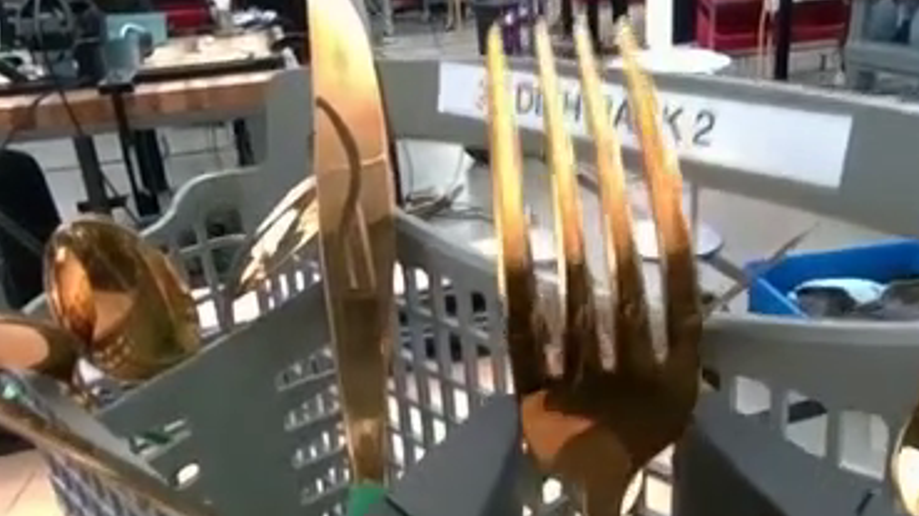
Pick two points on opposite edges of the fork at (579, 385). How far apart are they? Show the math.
True size: about 2.2 cm
Opposite edges: (515, 393), (698, 373)
Size in pixels = sqrt((698 - 515)^2 + (393 - 373)^2) = 184 px
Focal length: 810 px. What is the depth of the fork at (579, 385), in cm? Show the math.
Depth = focal length * true size / size in pixels = 810 * 2.2 / 184 = 9.7 cm
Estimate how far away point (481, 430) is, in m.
0.090
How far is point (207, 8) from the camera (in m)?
2.731
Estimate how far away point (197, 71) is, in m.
1.671
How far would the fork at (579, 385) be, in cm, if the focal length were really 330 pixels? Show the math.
Depth = focal length * true size / size in pixels = 330 * 2.2 / 184 = 3.9 cm
